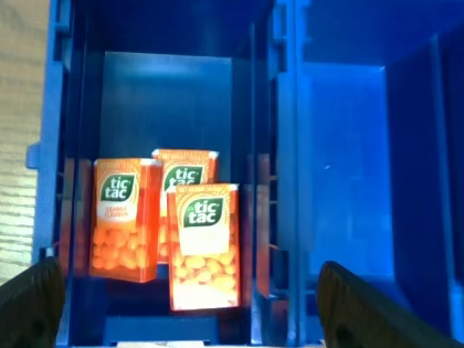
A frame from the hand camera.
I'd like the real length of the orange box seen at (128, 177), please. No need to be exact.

~6 cm.

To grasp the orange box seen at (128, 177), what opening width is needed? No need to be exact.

~3 cm.

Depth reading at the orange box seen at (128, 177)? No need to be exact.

~18 cm.

